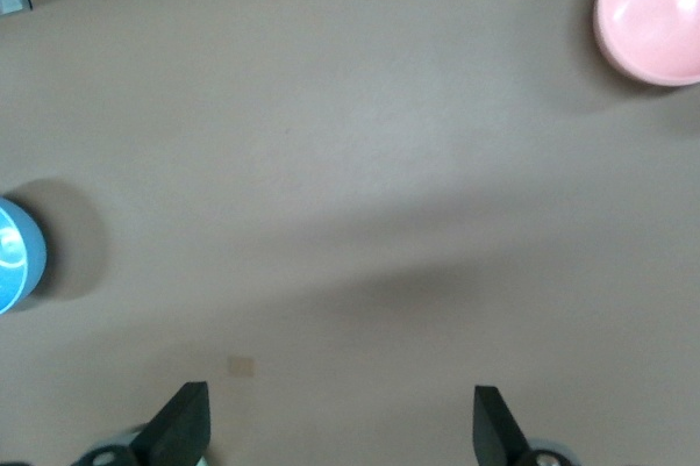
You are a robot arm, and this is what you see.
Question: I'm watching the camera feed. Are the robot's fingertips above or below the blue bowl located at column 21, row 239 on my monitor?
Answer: Below

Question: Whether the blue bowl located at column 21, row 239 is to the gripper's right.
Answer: Nope

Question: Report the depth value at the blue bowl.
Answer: 0.445m

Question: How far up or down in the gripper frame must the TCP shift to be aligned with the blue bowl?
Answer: 0.018m up

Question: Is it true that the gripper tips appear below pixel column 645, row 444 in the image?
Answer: Nope

